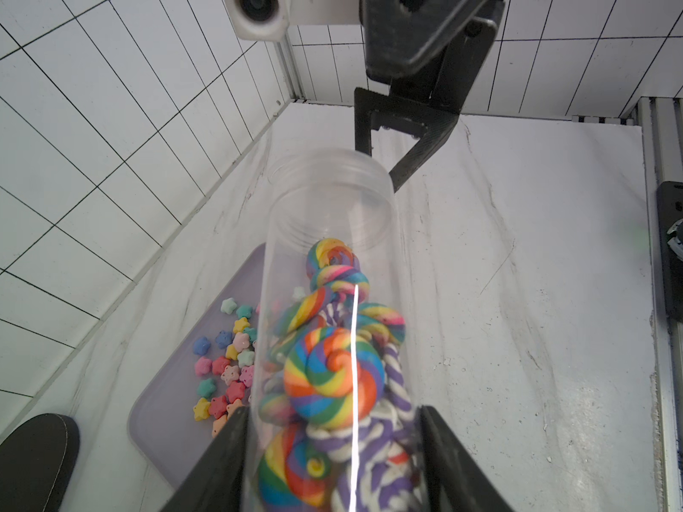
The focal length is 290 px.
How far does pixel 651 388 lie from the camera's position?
11.40 inches

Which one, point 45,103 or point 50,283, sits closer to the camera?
point 45,103

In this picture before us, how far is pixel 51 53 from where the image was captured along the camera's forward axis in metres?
0.359

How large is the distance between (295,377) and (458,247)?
384 mm

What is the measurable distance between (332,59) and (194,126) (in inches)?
14.14

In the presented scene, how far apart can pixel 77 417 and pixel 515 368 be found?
54.1 centimetres

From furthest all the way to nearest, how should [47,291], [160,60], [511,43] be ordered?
[511,43]
[160,60]
[47,291]

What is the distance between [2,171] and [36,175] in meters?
0.030

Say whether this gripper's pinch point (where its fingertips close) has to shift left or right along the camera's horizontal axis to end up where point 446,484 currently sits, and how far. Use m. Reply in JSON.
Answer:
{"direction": "right", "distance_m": 0.025}

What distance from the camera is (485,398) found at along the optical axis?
0.306 m

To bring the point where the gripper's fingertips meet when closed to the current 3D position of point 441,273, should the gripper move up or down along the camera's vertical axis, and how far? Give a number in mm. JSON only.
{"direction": "up", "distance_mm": 28}

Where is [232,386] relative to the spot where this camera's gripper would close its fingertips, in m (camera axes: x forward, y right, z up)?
(0.245, -0.128, -0.096)

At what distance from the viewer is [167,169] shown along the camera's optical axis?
20.60 inches

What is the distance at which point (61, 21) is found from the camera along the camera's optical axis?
0.361 metres

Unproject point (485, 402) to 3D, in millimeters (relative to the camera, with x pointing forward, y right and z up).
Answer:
(304, 148, -142)

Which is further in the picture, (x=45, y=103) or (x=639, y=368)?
(x=45, y=103)

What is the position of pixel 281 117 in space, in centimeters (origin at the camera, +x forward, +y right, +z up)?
(69.4, -14.7, 31.5)

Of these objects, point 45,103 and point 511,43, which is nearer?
point 45,103

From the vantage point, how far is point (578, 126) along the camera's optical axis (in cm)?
49.9

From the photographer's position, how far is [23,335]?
39.3 cm

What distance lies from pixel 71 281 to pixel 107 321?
0.078 metres

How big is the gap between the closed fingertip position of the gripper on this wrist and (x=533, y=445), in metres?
0.286

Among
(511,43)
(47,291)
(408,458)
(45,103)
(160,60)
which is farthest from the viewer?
(511,43)

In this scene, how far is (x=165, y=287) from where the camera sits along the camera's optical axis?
1.510 feet

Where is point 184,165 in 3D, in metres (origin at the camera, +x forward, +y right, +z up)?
(0.553, -0.308, 0.166)

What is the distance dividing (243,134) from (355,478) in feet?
2.341

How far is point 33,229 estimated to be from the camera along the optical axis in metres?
0.379
